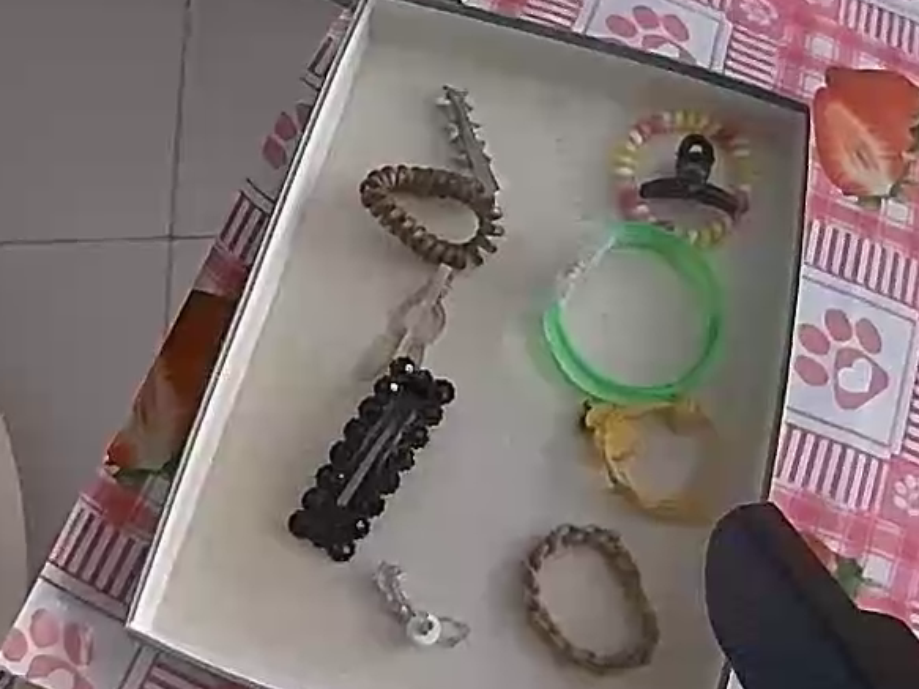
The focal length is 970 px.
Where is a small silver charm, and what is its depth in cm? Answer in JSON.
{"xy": [432, 633], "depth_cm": 33.2}
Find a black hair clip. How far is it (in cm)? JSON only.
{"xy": [405, 405], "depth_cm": 37.0}
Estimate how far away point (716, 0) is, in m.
0.462
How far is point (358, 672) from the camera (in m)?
0.334
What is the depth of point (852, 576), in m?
0.337
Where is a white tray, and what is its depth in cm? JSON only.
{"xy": [240, 598], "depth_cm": 34.9}
